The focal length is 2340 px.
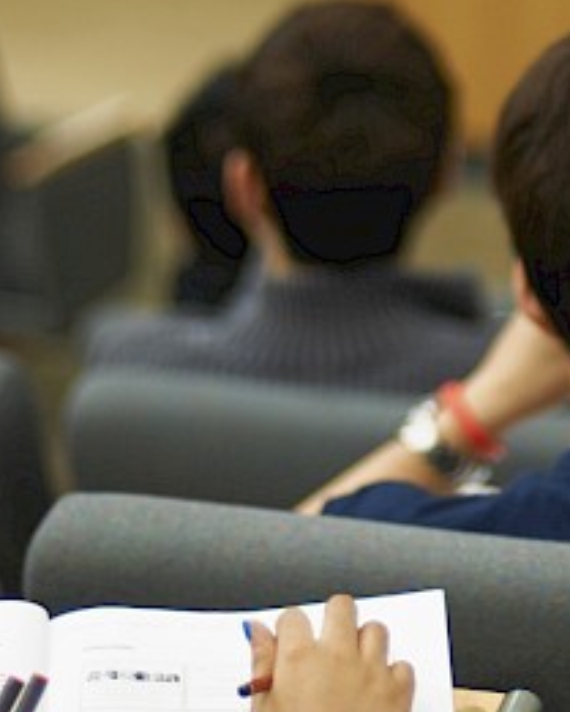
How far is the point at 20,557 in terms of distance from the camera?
2594 millimetres

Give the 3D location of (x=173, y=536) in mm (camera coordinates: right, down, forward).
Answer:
(-82, 132, 1733)

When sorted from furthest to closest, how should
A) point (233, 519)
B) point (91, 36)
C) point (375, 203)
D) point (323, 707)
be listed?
point (91, 36) > point (375, 203) > point (233, 519) > point (323, 707)

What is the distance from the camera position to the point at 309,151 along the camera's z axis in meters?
2.58

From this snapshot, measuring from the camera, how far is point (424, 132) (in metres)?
2.63

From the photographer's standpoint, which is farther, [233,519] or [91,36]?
[91,36]

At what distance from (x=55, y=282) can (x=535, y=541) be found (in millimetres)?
2529

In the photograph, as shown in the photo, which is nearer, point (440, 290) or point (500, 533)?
point (500, 533)

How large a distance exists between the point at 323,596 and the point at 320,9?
1147 mm

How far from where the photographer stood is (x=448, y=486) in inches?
85.6

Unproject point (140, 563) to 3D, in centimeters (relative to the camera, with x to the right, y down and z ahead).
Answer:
(-11, 15, 173)

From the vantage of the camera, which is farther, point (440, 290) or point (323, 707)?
point (440, 290)

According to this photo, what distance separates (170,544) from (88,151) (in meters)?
2.60

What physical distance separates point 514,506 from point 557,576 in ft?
0.72

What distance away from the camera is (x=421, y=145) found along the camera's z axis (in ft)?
8.59

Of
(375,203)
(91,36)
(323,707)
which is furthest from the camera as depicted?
(91,36)

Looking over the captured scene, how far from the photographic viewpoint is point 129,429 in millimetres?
2328

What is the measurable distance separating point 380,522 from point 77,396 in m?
0.61

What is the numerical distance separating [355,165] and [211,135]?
0.71 m

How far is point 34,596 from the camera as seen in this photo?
1767 mm

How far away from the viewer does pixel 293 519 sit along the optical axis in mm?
1736

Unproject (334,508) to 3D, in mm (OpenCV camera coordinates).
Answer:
(41, 128, 1991)

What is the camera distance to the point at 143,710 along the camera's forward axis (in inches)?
60.1
